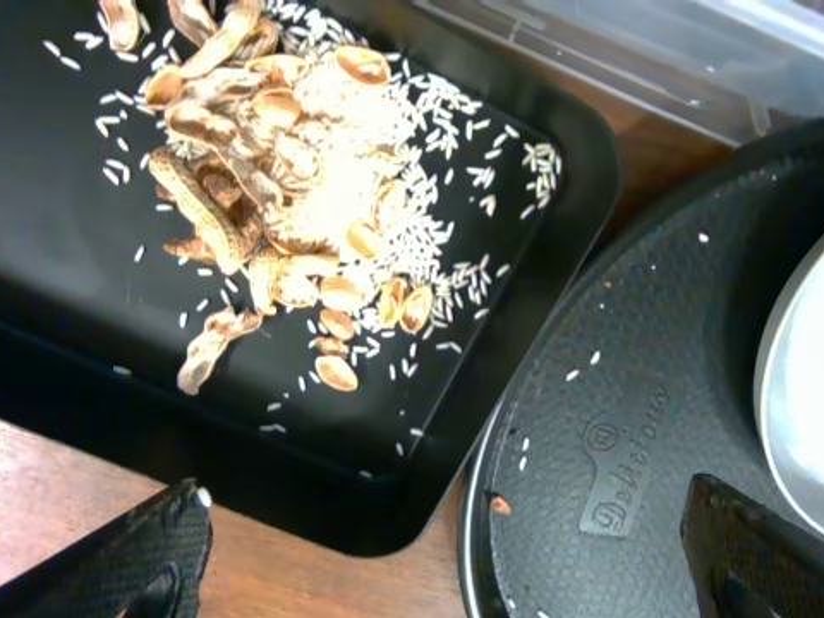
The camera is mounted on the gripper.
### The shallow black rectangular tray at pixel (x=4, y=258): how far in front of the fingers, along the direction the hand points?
130 millimeters.

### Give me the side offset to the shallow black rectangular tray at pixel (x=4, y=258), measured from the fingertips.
Left: 173 millimeters.

